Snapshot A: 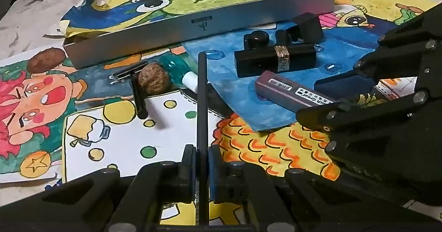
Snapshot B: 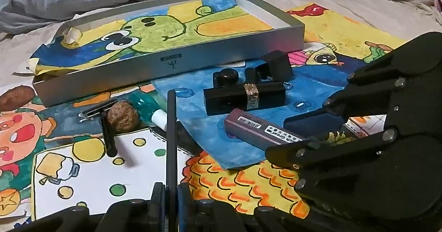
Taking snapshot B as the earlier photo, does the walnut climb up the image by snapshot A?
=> yes
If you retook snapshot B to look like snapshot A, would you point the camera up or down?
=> down
